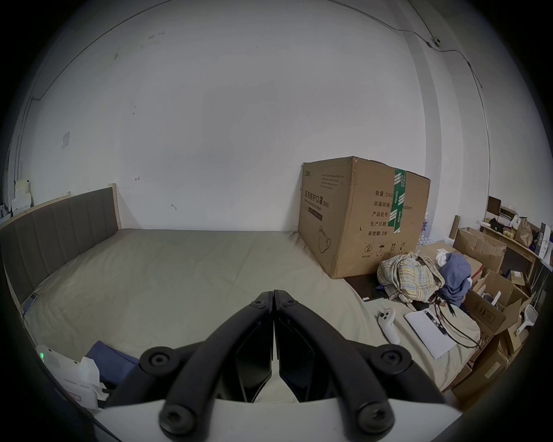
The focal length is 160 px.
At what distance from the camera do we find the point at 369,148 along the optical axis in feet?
3.799

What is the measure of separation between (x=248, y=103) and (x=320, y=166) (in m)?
0.692

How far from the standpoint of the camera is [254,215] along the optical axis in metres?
1.194

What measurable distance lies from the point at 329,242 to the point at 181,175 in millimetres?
1051

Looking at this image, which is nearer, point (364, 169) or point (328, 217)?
point (364, 169)

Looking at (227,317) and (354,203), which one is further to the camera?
(354,203)

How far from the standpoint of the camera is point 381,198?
0.593 meters

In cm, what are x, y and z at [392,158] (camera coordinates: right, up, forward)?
(106.8, 57.9, 121.4)

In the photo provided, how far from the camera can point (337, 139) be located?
1108 mm

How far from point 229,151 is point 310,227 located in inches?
28.83

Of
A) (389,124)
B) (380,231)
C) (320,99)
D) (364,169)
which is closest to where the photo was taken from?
(364,169)

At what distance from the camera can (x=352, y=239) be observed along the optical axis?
631 mm

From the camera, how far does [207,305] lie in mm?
467

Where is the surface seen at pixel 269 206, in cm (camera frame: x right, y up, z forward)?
(-4.9, 10.8, 119.2)

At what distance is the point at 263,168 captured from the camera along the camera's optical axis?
1.105 meters

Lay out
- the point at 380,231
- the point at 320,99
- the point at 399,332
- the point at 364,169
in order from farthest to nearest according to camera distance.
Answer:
1. the point at 320,99
2. the point at 380,231
3. the point at 364,169
4. the point at 399,332

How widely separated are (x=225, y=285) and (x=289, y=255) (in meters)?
0.396

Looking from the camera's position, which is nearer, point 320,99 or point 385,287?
point 385,287

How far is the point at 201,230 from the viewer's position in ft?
3.827

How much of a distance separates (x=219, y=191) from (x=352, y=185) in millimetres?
876

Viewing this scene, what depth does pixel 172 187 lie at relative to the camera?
1.037m

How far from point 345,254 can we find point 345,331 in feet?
1.091

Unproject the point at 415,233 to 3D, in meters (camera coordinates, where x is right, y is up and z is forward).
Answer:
(0.750, -0.063, 0.685)
